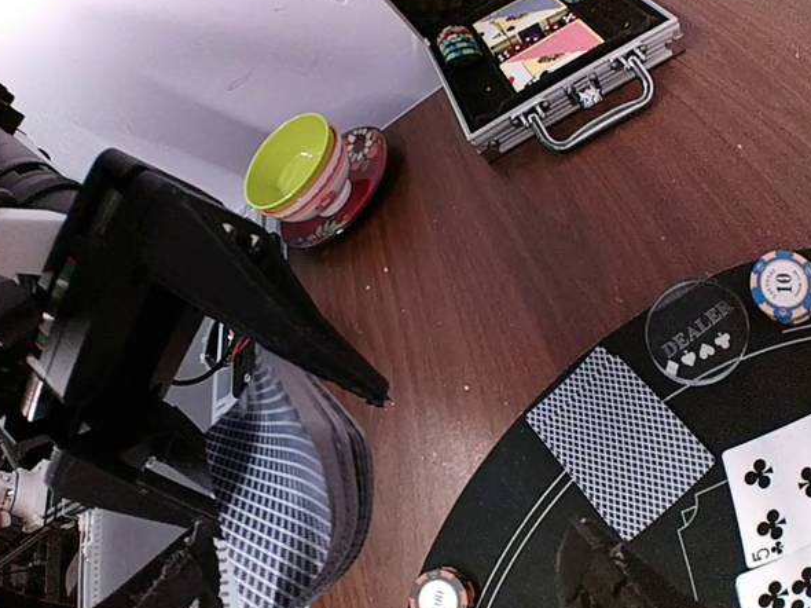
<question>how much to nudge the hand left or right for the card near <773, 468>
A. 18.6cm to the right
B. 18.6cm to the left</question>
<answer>A</answer>
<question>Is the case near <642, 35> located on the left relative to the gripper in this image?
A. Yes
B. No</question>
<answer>B</answer>
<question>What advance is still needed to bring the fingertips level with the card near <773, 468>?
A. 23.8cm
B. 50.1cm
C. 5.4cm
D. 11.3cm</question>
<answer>C</answer>
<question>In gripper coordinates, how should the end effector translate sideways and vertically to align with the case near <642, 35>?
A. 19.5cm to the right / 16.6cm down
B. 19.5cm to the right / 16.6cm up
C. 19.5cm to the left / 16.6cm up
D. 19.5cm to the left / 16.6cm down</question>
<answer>B</answer>
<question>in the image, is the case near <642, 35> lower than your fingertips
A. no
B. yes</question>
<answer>A</answer>
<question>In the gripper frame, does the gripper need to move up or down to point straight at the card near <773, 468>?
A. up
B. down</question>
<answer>B</answer>
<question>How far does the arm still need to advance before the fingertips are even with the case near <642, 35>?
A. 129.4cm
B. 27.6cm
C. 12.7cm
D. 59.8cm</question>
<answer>B</answer>
